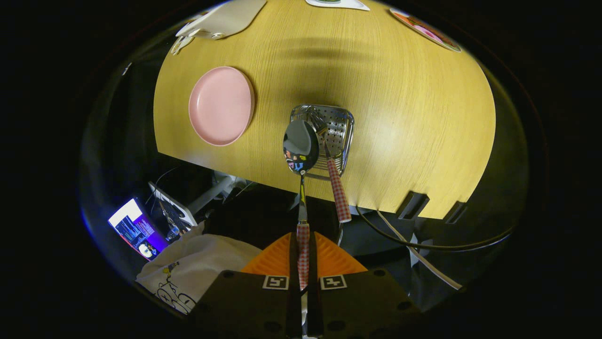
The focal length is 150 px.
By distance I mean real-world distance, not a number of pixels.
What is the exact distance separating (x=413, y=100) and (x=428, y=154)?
0.118 m

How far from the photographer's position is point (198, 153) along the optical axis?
1.256ft

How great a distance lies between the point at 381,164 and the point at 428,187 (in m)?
0.133

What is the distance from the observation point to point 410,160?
0.240 meters

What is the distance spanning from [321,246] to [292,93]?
27.3 centimetres

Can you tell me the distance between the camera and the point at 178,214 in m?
0.686

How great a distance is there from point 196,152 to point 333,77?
43.2 cm

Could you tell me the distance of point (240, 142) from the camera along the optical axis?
0.330m

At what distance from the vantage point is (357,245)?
2.585 feet

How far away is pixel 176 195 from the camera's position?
91.1cm

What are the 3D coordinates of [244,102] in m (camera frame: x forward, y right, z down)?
(0.266, -0.124, -0.172)

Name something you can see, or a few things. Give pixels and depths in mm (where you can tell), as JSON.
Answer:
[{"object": "holder", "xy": [329, 132]}, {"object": "spoon", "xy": [301, 155]}, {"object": "pale flat board", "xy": [225, 19]}, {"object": "wooden table", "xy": [400, 103], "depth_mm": 196}, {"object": "fork", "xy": [336, 183]}, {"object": "dark cable", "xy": [432, 248]}]

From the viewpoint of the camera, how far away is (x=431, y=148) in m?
0.213

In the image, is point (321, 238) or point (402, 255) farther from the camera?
point (402, 255)

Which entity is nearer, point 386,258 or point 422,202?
point 422,202

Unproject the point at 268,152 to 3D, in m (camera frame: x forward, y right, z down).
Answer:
(0.324, -0.078, -0.057)

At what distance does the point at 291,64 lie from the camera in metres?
0.210

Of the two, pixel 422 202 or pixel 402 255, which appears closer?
pixel 422 202
